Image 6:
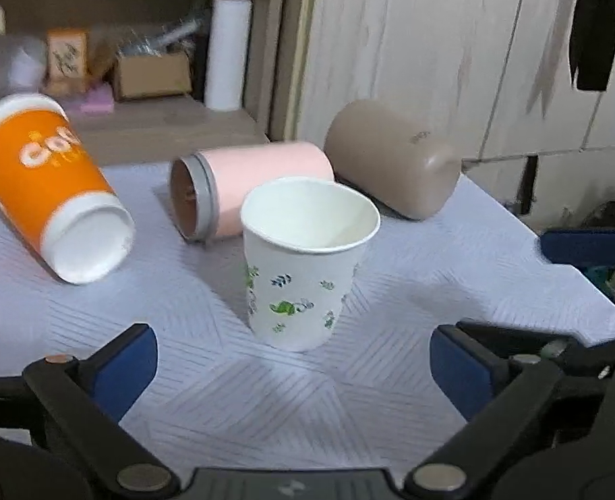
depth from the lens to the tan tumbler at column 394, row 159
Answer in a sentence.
Relative to the camera, the tan tumbler at column 394, row 159 sits at a depth of 399 millimetres.
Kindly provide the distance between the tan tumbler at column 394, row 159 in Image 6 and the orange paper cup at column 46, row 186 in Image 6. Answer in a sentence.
The actual distance between the tan tumbler at column 394, row 159 in Image 6 and the orange paper cup at column 46, row 186 in Image 6 is close to 263 millimetres.
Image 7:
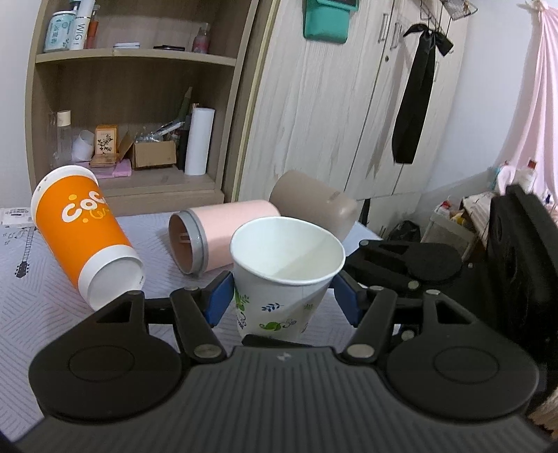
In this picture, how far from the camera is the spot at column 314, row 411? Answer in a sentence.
The distance between the lens and the spot at column 314, row 411 is 41 millimetres.
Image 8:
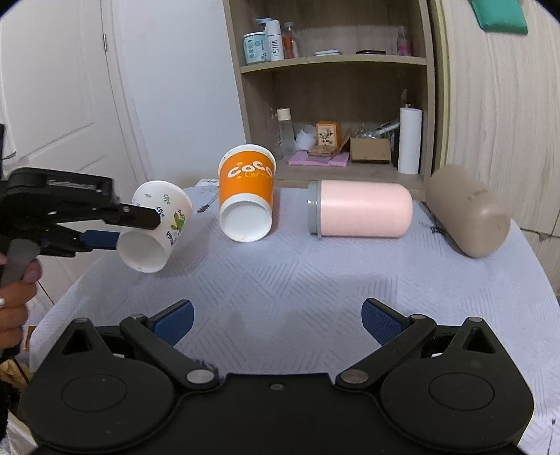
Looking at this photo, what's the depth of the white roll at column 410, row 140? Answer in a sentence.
In camera coordinates, the white roll at column 410, row 140 has a depth of 579 millimetres.
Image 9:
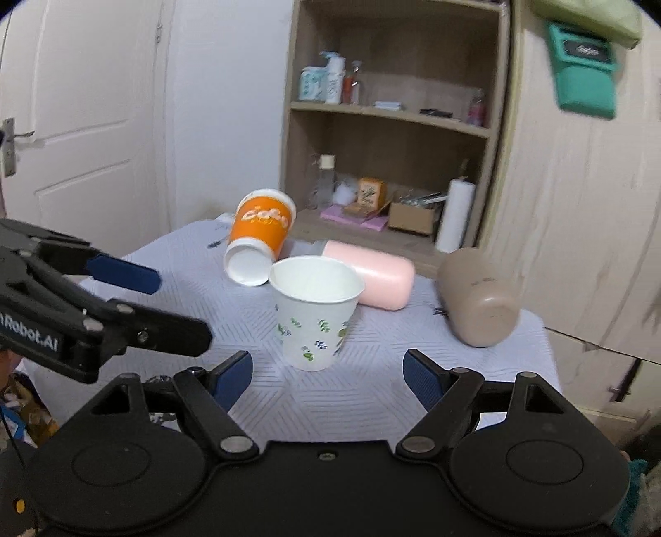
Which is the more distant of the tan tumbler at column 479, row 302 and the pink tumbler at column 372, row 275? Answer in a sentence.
Between the pink tumbler at column 372, row 275 and the tan tumbler at column 479, row 302, the one that lies farther from the camera is the pink tumbler.
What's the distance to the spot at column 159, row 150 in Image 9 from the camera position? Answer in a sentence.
The depth at the spot at column 159, row 150 in Image 9 is 1222 millimetres.
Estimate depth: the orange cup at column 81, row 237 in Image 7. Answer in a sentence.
In camera coordinates, the orange cup at column 81, row 237 in Image 7 has a depth of 155 millimetres.
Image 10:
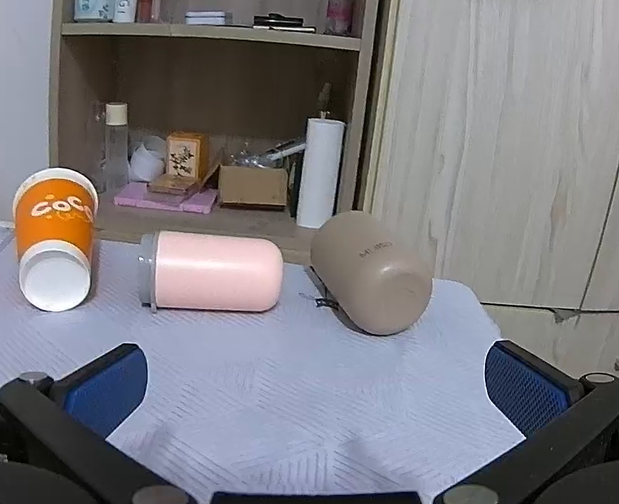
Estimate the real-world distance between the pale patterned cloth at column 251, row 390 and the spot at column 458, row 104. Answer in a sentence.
The real-world distance between the pale patterned cloth at column 251, row 390 and the spot at column 458, row 104 is approximately 510 millimetres.
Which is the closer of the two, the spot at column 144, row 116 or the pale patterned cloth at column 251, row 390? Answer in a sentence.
Of the pale patterned cloth at column 251, row 390 and the spot at column 144, row 116, the one nearer the lens is the pale patterned cloth at column 251, row 390.
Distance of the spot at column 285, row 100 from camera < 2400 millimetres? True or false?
true
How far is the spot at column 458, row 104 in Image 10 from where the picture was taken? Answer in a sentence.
The camera sees the spot at column 458, row 104 in Image 10 at a depth of 684 millimetres.
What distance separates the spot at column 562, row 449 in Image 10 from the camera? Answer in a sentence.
The spot at column 562, row 449 in Image 10 appears at a camera distance of 66 millimetres.
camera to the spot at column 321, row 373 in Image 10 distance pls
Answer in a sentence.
From the lens, the spot at column 321, row 373 in Image 10 is about 377 millimetres away.
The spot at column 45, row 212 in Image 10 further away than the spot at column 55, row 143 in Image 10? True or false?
false
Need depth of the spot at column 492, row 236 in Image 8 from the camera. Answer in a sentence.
Judging by eye, the spot at column 492, row 236 in Image 8 is 207 millimetres from the camera.
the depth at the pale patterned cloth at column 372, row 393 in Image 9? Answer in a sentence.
The camera is separated from the pale patterned cloth at column 372, row 393 in Image 9 by 248 millimetres.
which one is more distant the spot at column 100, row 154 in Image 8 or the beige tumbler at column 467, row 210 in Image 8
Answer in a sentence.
Between the spot at column 100, row 154 in Image 8 and the beige tumbler at column 467, row 210 in Image 8, the greater distance from the camera belongs to the spot at column 100, row 154 in Image 8.
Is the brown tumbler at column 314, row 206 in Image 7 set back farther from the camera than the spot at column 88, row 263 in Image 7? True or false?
true
